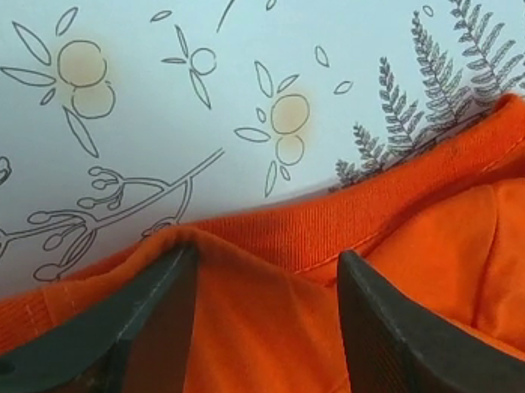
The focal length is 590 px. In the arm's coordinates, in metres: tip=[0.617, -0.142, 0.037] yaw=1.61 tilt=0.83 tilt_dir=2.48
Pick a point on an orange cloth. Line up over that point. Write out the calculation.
Orange cloth: pixel (488, 225)
Where the gripper would land: (244, 248)
Offset right in the picture ≈ 0.088 m
Offset up in the picture ≈ -0.007 m (measured in the arm's xy plane; from this camera angle, the point appears above the landing spot)
Picture right, in the arm's axes = (cos(yaw), sin(yaw)) = (cos(1.61), sin(1.61)) = (-0.039, 0.999)
Picture up, in the arm's axes = (-sin(yaw), cos(yaw)) = (-0.999, -0.039)
Move = offset right × picture right + offset up × picture up = 0.088 × (-0.039, 0.999) + (-0.007) × (-0.999, -0.039) = (0.004, 0.088) m
Goal = tip + move = (0.617, -0.142) + (0.004, 0.088) = (0.621, -0.054) m
Length of the move = √(0.004² + 0.088²) = 0.088 m
Lined up before the move (within 0.02 m)? 0.088 ≥ 0.02, so no
